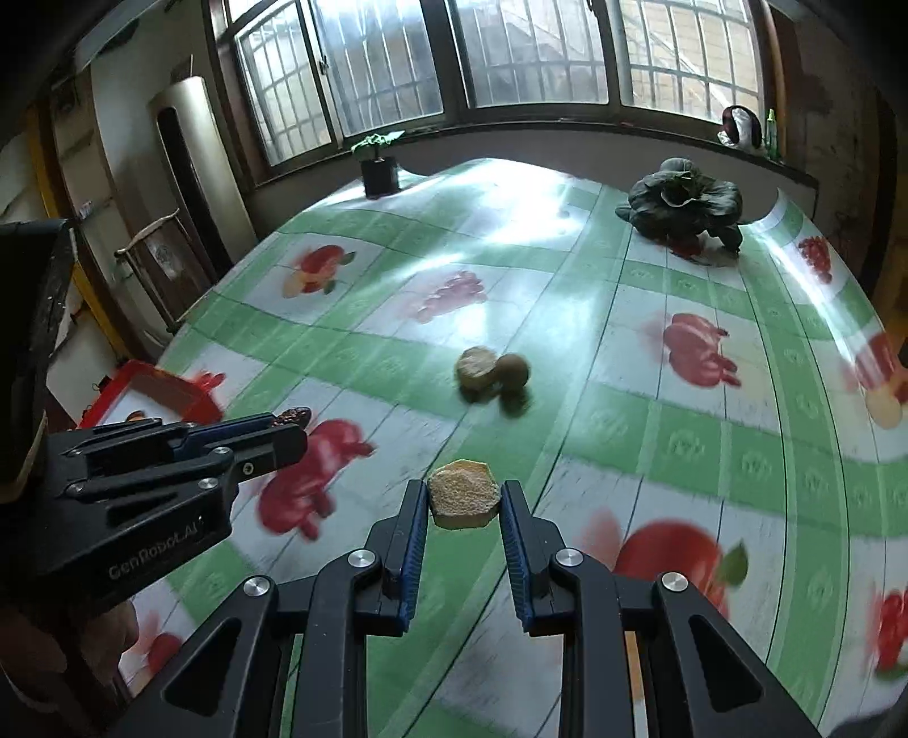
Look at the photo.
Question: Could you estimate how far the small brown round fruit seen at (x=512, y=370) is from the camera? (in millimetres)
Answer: 204 mm

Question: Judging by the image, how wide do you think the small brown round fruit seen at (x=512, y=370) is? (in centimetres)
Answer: 2.1 cm

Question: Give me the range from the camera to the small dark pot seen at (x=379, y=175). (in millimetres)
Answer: 451 mm

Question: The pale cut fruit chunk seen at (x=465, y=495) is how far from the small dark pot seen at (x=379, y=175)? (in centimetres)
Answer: 52.5 cm

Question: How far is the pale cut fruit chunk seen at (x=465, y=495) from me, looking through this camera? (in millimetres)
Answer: 116 mm

